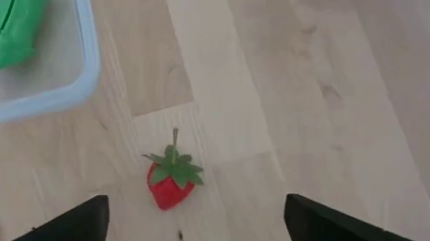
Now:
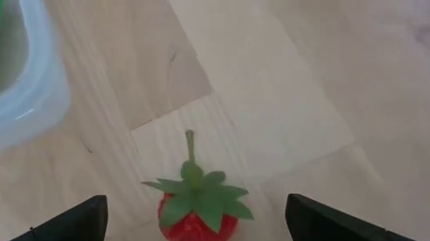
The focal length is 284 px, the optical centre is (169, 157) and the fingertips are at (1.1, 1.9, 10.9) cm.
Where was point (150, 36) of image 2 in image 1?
[156, 50]
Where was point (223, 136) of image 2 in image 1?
[195, 132]
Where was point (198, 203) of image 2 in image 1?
[174, 172]
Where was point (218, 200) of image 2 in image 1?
[185, 172]
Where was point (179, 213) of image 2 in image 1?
[162, 176]
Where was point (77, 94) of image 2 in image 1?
[99, 83]
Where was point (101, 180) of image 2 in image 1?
[109, 148]
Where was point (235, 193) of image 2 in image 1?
[196, 169]
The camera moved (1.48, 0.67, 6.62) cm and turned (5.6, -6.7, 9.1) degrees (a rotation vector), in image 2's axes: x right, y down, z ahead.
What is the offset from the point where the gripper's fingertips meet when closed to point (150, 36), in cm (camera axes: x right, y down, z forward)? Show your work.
Same point in image 1: (156, 50)
Lens distortion: small
With the camera's turn undone = (156, 50) rotated by (-5.6, 6.7, -9.1) degrees = (175, 81)
Disparity in y = 81 − 36 = 45 px
Pixels from centre = 81 − 157 = -76 px
Depth = (focal length × move down − pixels from centre × move ahead) ÷ disparity = (284 × 0.67 − (-76) × 6.62) ÷ 45 = (190.28 − (-503.12)) ÷ 45 = 693.4 ÷ 45 = 15.4 cm
Right of the camera = (x − centre x) × depth ÷ focal length = (150 − 169) × 15.4 ÷ 284 = -1.0 cm
Down from the camera = (y − centre y) × depth ÷ focal length = (36 − 157) × 15.4 ÷ 284 = -6.6 cm
From the fingertips = (right, down, depth) − fingertips = (-1.0, -6.6, 15.4) − (1.1, 1.9, 10.9) = (-2.1, -8.5, 4.5) cm
Between the fingers? no
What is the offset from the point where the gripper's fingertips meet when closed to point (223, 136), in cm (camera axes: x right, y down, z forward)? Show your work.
Same point in image 1: (195, 132)
Lens distortion: small
With the camera's turn undone = (195, 132) rotated by (-5.6, 6.7, -9.1) degrees = (227, 153)
Disparity in y = 153 − 136 = 17 px
Pixels from centre = 153 − 157 = -4 px
Depth = (focal length × move down − pixels from centre × move ahead) ÷ disparity = (284 × 0.67 − (-4) × 6.62) ÷ 17 = (190.28 − (-26.48)) ÷ 17 = 216.76 ÷ 17 = 12.8 cm
Right of the camera = (x − centre x) × depth ÷ focal length = (223 − 169) × 12.8 ÷ 284 = 2.4 cm
Down from the camera = (y − centre y) × depth ÷ focal length = (136 − 157) × 12.8 ÷ 284 = -0.9 cm
From the fingertips = (right, down, depth) − fingertips = (2.4, -0.9, 12.8) − (1.1, 1.9, 10.9) = (1.3, -2.8, 1.9) cm
Between the fingers? no
